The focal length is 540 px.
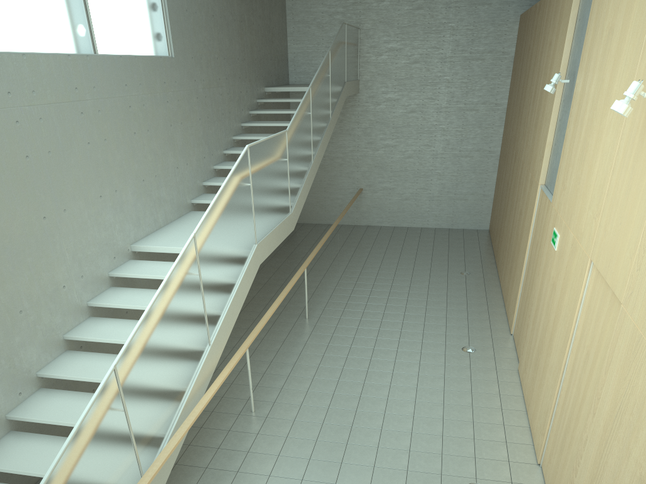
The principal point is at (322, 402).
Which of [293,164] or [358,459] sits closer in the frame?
[358,459]

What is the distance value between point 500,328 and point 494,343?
55cm

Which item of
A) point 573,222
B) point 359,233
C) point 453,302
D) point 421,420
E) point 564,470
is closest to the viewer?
point 564,470

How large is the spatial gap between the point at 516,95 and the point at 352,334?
5850 millimetres

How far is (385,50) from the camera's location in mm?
11161

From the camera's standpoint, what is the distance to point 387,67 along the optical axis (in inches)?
445

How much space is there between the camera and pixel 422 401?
20.5ft

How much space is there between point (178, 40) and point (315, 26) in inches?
218

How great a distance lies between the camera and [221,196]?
494 cm

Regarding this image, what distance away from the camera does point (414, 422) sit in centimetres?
588

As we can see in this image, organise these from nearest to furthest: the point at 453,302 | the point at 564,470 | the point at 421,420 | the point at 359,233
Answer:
the point at 564,470 → the point at 421,420 → the point at 453,302 → the point at 359,233

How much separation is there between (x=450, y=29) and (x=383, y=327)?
7.13 m

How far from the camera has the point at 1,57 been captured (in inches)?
168

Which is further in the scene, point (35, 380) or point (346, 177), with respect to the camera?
point (346, 177)

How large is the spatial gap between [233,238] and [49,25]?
2389mm

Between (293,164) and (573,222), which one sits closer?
(573,222)

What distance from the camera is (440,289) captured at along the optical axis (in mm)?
9320

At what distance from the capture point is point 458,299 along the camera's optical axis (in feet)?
29.2

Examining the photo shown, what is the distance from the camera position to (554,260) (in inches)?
211

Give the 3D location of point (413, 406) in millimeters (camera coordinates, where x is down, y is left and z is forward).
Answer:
(52, -1038, 6147)

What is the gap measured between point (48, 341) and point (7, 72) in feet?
7.32

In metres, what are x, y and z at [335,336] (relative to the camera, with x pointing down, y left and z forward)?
(-0.96, -0.18, 7.78)

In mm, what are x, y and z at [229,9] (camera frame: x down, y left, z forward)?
(-6171, 1461, 8418)
